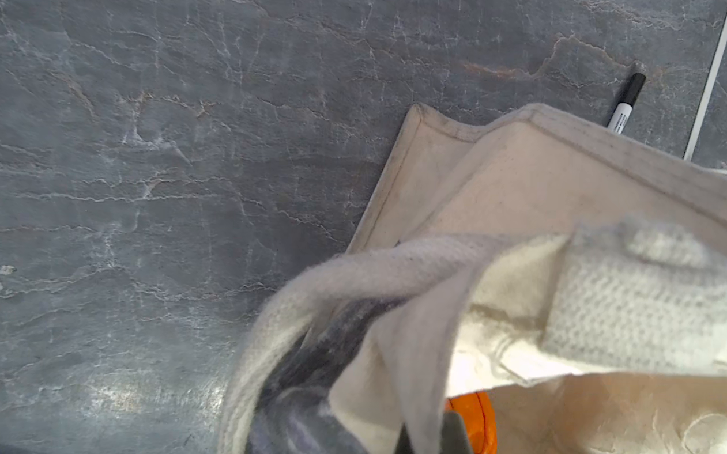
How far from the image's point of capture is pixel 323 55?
27.8 centimetres

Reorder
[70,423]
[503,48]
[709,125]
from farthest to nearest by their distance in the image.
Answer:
[709,125]
[503,48]
[70,423]

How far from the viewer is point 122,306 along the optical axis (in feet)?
0.895

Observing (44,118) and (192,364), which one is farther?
(192,364)

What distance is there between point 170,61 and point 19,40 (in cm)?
6.9

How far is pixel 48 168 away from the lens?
0.825ft

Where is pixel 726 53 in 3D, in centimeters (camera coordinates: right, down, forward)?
(42.0, -18.9, 38.6)

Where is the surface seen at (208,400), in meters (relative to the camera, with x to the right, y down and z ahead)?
(-0.105, 0.113, 0.296)

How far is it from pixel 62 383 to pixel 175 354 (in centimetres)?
6.0

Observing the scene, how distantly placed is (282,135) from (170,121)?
6.6cm

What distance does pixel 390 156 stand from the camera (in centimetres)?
30.0

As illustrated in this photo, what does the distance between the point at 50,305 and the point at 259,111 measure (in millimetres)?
162

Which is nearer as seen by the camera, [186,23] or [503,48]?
[186,23]

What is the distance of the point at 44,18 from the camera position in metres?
0.240

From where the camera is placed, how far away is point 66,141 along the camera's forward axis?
252 mm

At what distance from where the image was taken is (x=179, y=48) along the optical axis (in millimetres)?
257

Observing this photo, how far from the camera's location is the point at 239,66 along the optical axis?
266 mm

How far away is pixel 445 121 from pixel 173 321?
23.6cm

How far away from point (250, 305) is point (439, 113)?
0.641 ft

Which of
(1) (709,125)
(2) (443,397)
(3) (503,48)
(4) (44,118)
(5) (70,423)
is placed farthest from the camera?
(1) (709,125)

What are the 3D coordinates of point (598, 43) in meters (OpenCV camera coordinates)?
(0.223, -0.164, 0.336)

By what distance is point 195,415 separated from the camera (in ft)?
0.968

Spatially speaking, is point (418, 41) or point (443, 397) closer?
point (443, 397)
